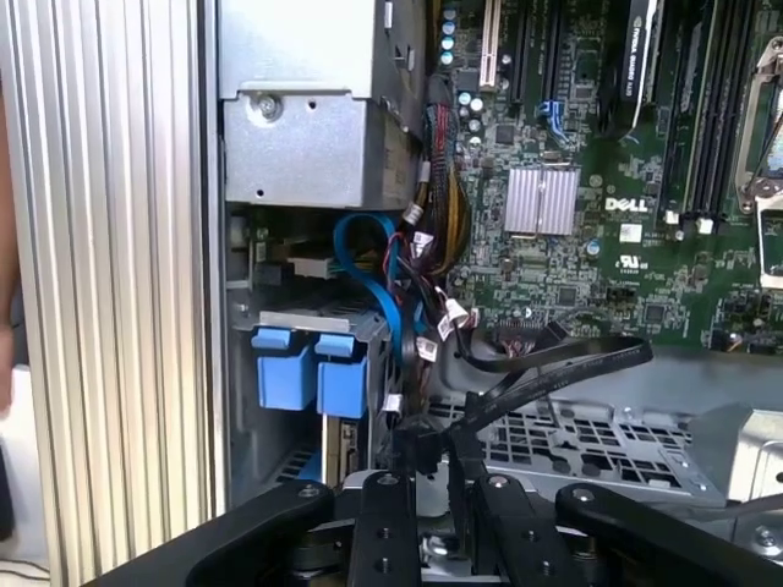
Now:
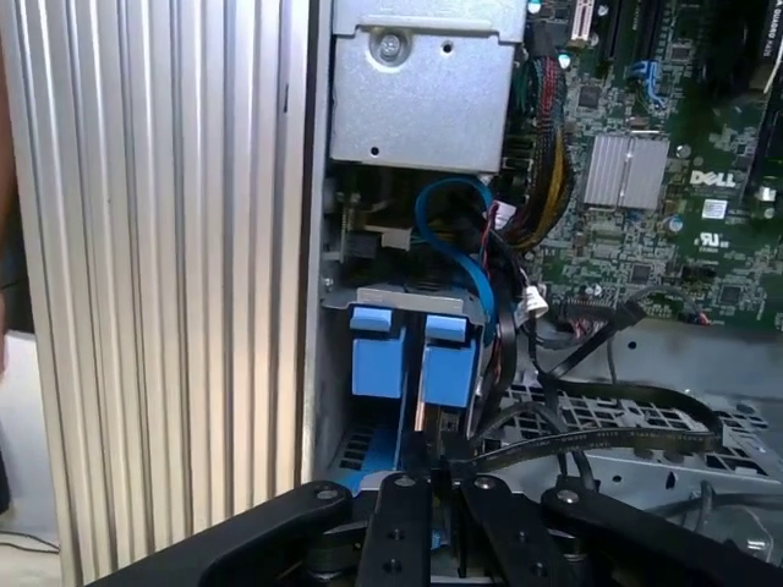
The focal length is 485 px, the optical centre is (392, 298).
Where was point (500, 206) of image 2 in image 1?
[422, 237]
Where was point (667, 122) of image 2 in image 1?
[577, 155]
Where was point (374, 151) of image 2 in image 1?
[260, 192]
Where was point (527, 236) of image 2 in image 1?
[440, 263]
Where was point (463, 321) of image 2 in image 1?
[350, 338]
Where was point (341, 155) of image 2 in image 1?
[234, 198]
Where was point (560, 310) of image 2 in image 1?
[494, 332]
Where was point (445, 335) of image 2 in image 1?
[335, 352]
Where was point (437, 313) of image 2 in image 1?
[327, 332]
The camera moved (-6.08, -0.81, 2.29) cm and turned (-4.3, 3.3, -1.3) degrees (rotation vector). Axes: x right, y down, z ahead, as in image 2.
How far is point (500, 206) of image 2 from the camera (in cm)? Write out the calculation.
Same point in image 1: (422, 237)
Lens distortion: small
Corrected for the turn = (422, 237) rotated by (4.3, -3.3, 1.3) degrees = (396, 200)
Parallax in x = 396 − 500 = -104 px
Pixels from centre = 396 − 392 = 4 px
Depth = (focal length × move right − pixels from centre × move ahead) ÷ parallax = (485 × (-6.08) − 4 × 2.29) ÷ (-104) = (-2948.8 − 9.16) ÷ (-104) = -2957.96 ÷ (-104) = 28.4 cm
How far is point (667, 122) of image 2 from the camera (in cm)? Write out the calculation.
Same point in image 1: (577, 155)
Lens distortion: small
Corrected for the turn = (577, 155) rotated by (4.3, -3.3, 1.3) degrees = (553, 122)
Parallax in x = 553 − 667 = -114 px
Pixels from centre = 553 − 392 = 161 px
Depth = (focal length × move right − pixels from centre × move ahead) ÷ parallax = (485 × (-6.08) − 161 × 2.29) ÷ (-114) = (-2948.8 − 368.69) ÷ (-114) = -3317.49 ÷ (-114) = 29.1 cm
